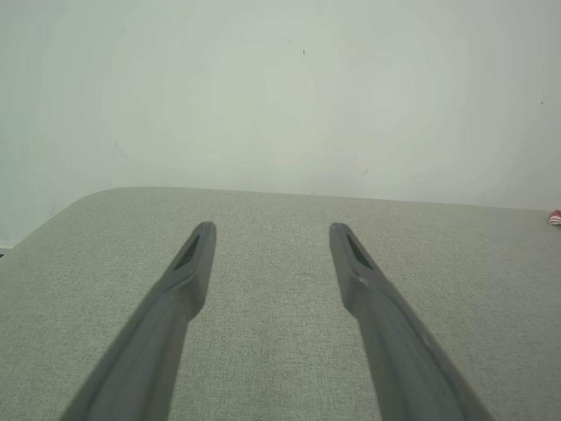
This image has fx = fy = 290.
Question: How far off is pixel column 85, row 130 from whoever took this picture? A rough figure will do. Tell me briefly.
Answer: Close to 595 mm.

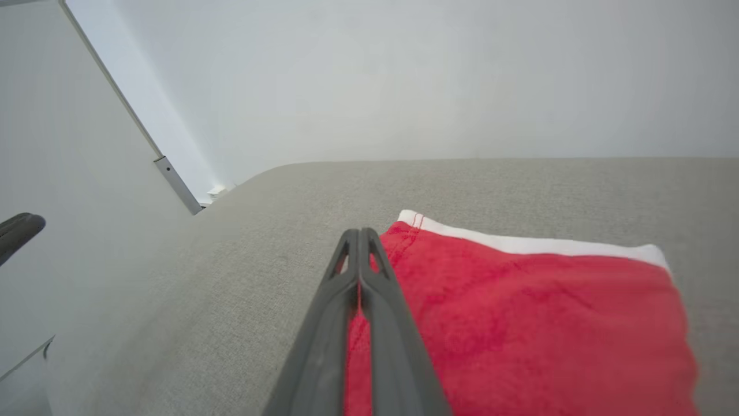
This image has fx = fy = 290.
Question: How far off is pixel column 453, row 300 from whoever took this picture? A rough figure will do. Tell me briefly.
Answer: Close to 221 mm.

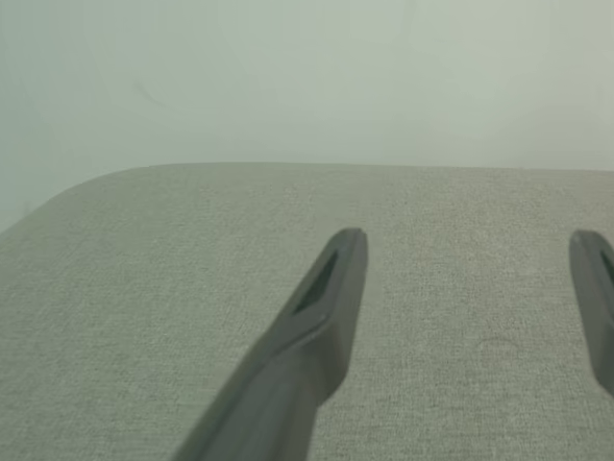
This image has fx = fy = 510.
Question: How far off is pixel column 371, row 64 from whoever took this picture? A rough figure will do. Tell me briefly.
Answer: Close to 576 mm.

